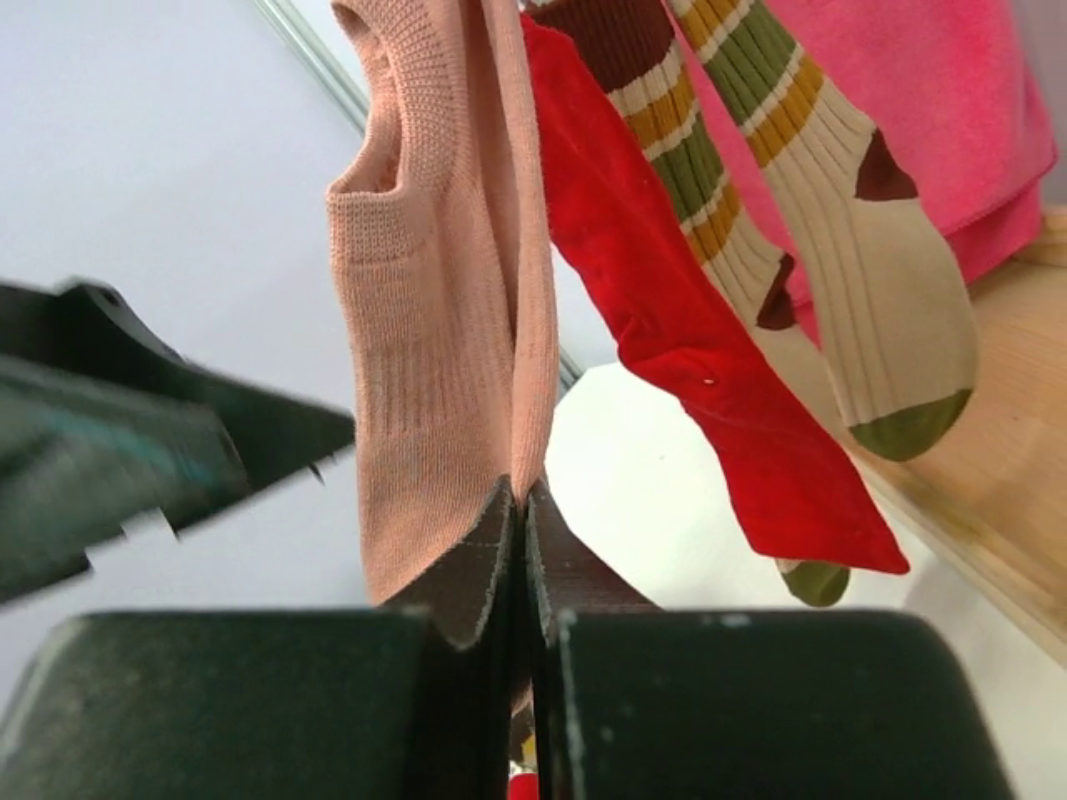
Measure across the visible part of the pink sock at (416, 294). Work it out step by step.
Actual size: about 4.3 cm
Endpoints: (340, 302), (552, 280)
Size in pixels = sqrt((552 - 340)^2 + (302 - 280)^2) = 213 px
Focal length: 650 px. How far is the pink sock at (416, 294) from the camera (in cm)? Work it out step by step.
Depth = focal length * actual size / size in pixels = 650 * 4.3 / 213 = 13.1 cm
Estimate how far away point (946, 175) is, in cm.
45.7
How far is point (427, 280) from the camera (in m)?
0.132
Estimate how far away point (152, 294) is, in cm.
78.0
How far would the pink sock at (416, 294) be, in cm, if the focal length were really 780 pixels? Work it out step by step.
Depth = focal length * actual size / size in pixels = 780 * 4.3 / 213 = 15.7 cm
